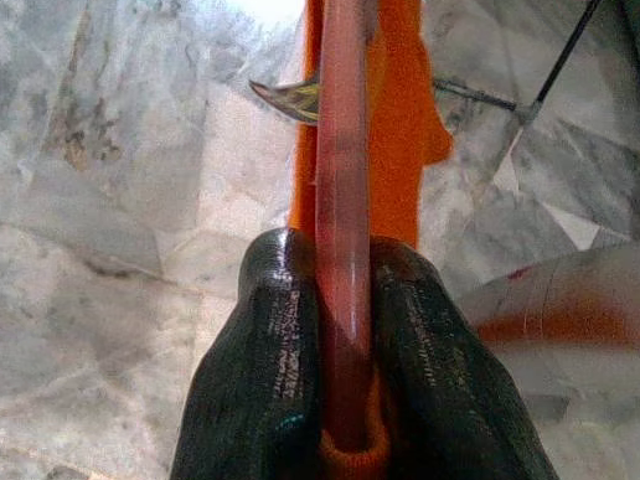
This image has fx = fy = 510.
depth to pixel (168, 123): 993 mm.
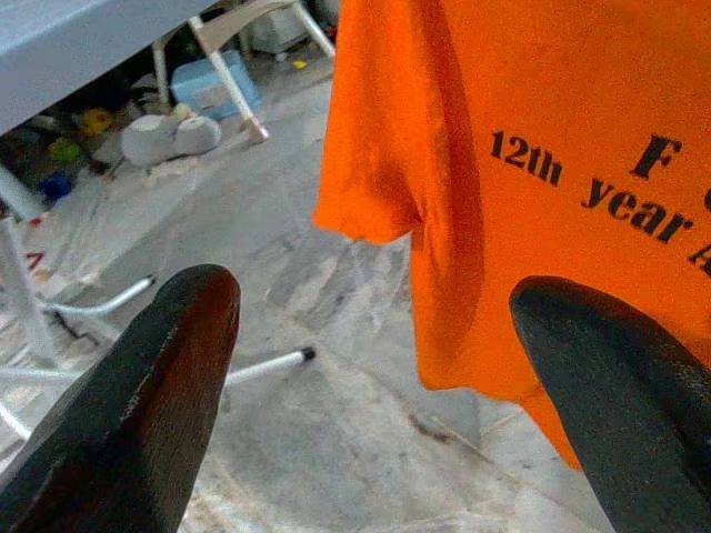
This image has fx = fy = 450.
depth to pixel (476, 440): 758 mm.
